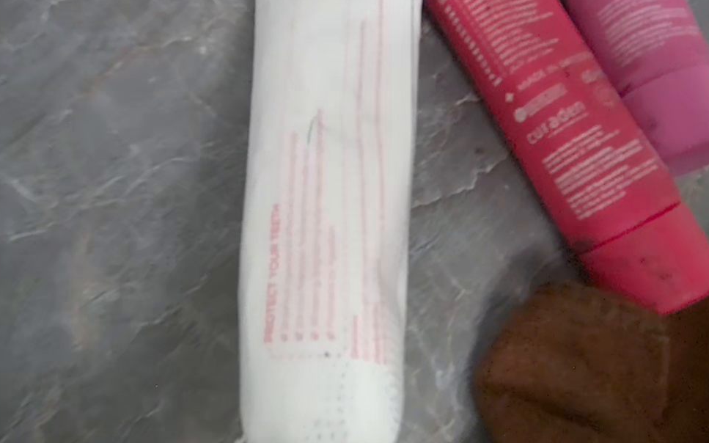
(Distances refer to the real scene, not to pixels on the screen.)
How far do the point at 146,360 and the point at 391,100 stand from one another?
0.083m

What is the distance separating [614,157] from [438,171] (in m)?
0.046

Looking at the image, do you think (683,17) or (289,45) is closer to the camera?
(289,45)

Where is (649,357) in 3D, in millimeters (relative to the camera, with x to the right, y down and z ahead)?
(80, 35, 141)

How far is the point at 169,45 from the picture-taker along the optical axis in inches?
5.45

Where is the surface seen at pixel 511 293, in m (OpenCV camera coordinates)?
(0.046, 0.021, 0.151)

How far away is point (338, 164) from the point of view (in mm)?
106

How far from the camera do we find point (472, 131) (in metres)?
0.162

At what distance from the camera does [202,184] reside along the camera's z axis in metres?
0.131

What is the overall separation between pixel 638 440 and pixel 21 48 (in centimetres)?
19.0

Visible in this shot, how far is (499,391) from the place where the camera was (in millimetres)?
134

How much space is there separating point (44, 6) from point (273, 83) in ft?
0.231

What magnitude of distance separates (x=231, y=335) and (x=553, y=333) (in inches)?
3.39

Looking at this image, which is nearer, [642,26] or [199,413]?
[199,413]

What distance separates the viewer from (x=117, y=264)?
12.0 centimetres

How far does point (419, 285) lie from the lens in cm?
14.3

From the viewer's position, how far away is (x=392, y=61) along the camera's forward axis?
0.404 ft

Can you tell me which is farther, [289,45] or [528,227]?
[528,227]

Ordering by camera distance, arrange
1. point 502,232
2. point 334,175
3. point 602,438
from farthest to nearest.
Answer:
point 502,232
point 602,438
point 334,175

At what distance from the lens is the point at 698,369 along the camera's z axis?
0.501 feet

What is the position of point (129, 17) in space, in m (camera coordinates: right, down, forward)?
(-0.064, -0.053, 0.137)

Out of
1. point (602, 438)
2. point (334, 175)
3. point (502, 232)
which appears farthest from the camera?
point (502, 232)

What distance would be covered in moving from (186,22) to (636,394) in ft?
0.525
